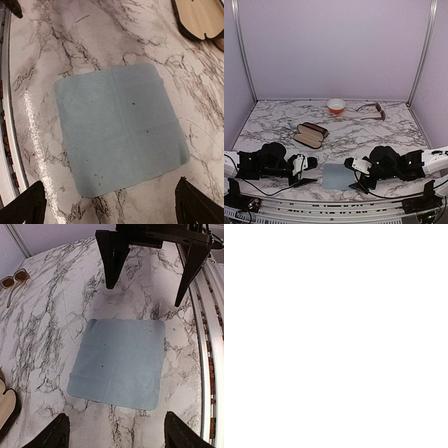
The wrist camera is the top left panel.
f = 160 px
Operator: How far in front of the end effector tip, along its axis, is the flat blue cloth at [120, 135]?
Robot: ~8.3 cm
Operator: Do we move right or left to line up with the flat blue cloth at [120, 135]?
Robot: right
